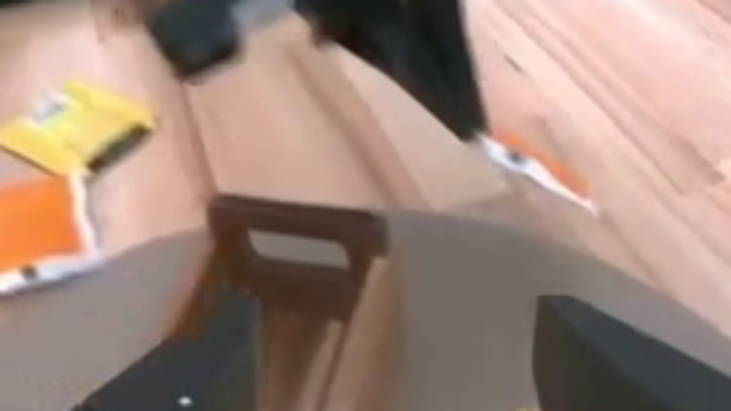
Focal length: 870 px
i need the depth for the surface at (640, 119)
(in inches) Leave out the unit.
18.2
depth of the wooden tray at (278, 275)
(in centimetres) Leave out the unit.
34.5
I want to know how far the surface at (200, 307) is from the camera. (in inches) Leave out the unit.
13.1
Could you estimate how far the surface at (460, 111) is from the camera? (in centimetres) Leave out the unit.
33.0
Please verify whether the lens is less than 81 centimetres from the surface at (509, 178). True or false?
True
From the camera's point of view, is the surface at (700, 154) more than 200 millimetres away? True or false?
True
